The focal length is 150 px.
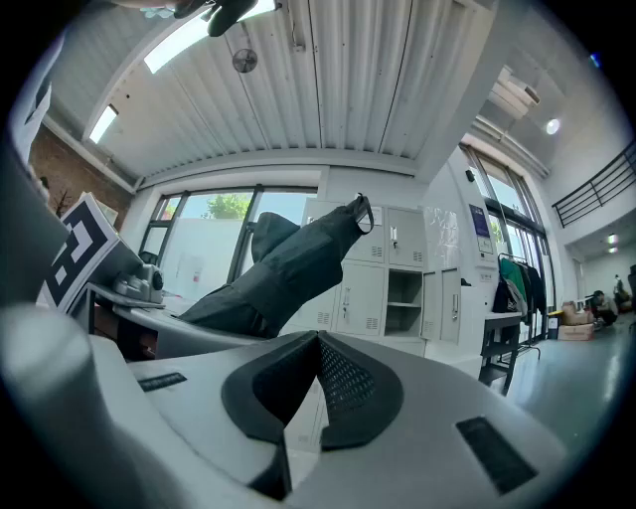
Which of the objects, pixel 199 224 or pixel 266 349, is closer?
pixel 266 349

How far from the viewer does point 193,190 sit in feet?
7.134

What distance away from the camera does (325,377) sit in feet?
0.293

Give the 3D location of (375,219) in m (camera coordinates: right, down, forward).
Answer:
(0.389, -0.229, 0.984)

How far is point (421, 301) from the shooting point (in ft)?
2.679

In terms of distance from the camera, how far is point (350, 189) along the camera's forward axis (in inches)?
63.04

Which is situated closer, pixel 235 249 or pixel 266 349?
pixel 266 349

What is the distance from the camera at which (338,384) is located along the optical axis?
76 mm

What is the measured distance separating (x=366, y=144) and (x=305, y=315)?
1.923 meters

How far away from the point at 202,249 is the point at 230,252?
20.37 inches

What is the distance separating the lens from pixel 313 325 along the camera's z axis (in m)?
0.820

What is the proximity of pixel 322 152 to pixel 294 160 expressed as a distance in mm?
357

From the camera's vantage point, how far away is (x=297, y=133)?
1.498 m

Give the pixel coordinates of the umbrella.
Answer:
[289,263]

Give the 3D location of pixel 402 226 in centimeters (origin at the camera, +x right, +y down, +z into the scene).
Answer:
(58.9, -18.4, 96.0)

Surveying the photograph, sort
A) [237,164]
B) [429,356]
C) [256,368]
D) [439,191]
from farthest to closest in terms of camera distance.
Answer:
[237,164]
[439,191]
[429,356]
[256,368]

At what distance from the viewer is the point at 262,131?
4.809 feet

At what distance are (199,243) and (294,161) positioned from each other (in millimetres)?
1760
